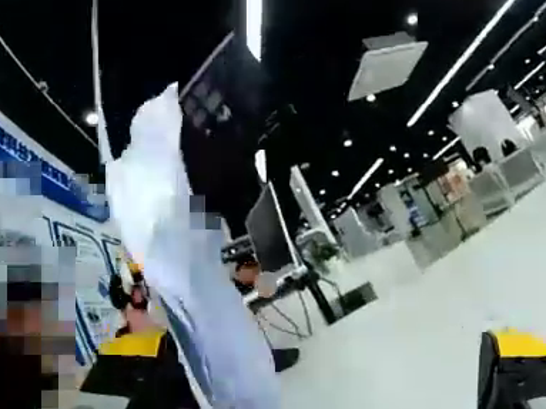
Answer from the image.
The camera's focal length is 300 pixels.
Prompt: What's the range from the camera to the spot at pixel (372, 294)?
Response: 1.91 meters

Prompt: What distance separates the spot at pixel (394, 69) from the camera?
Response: 3.09 meters

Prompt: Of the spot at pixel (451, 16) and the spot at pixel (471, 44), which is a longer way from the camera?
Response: the spot at pixel (471, 44)

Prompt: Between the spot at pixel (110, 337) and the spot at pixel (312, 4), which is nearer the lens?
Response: the spot at pixel (110, 337)

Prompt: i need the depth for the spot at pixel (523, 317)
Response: 0.18 meters

